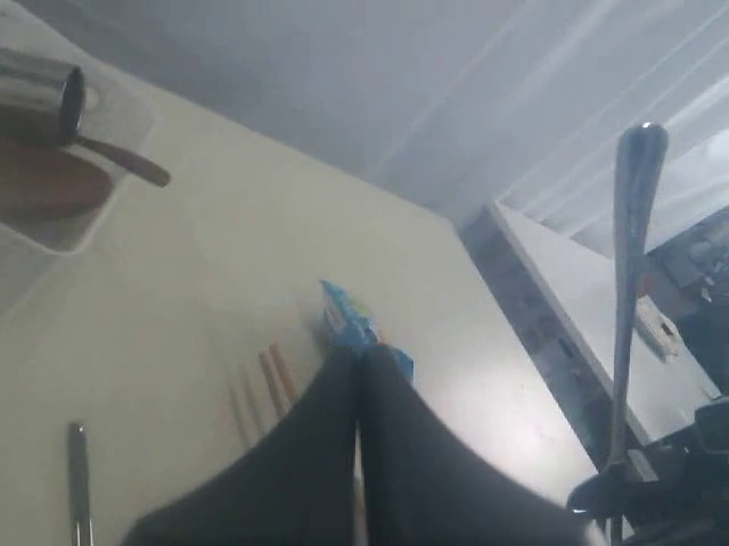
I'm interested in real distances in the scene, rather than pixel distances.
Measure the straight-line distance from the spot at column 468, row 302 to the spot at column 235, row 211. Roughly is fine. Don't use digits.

Forty-nine centimetres.

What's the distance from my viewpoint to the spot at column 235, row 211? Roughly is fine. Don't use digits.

Sixty-five centimetres.

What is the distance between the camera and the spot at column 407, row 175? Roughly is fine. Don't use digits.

One hundred thirty-seven centimetres.

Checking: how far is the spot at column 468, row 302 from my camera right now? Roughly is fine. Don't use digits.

Ninety-eight centimetres.

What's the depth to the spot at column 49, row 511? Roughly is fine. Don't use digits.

Thirty-three centimetres.

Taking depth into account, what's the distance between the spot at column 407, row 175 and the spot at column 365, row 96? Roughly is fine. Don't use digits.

Twenty-nine centimetres.

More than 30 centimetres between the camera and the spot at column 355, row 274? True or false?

True.

